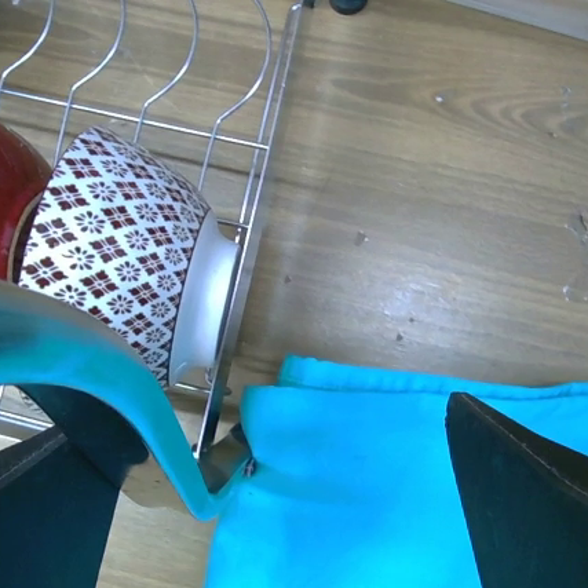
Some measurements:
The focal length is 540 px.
The fingertips would draw level with the teal cloth @ x=342, y=558 after a forward move of 0.7 cm.
Relative to the gripper, the teal cloth @ x=342, y=558 is on the right.
